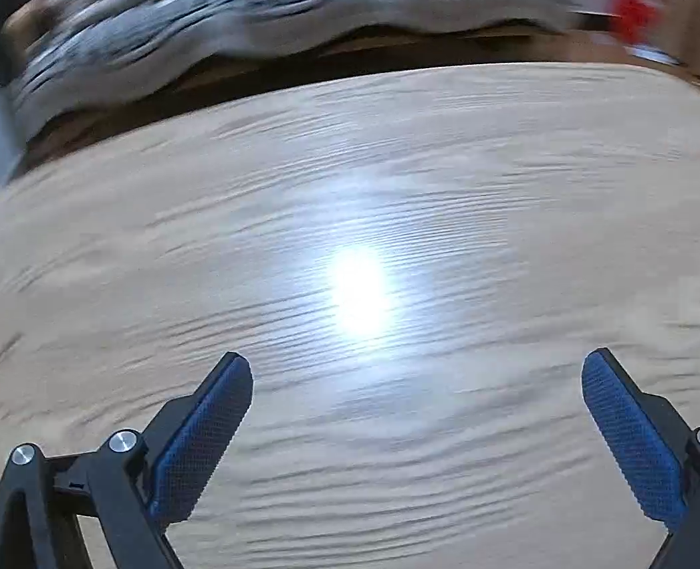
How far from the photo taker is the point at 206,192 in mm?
328

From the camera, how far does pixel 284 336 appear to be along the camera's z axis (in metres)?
0.239

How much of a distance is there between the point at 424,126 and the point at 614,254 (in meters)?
0.204

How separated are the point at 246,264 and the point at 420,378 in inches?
5.46

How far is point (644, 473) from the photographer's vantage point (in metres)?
0.064

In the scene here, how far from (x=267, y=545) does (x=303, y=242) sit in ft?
0.631

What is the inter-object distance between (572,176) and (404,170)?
0.141m

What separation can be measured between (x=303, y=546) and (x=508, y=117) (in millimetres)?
384

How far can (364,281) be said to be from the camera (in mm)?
256

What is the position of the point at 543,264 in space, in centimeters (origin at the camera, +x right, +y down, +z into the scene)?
(12.5, -1.1, 24.7)

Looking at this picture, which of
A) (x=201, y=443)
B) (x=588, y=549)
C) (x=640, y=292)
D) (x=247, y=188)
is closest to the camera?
(x=201, y=443)

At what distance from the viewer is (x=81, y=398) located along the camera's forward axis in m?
0.223

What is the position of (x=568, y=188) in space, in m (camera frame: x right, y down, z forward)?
(0.171, -0.074, 0.286)

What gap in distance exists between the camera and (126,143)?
40.6cm

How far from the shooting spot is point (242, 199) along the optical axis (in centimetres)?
31.7

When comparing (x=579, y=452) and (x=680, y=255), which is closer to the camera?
(x=579, y=452)

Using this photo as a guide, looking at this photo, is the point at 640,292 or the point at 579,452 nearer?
the point at 579,452

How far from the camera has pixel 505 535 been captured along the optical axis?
0.157 m

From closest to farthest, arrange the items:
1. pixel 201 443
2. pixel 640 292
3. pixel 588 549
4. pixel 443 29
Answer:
pixel 201 443 < pixel 588 549 < pixel 640 292 < pixel 443 29

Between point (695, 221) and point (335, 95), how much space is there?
37.2cm

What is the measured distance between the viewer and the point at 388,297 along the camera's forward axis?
247mm

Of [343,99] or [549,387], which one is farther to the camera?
[343,99]

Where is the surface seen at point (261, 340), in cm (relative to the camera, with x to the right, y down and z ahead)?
(-5.3, 3.3, 23.9)
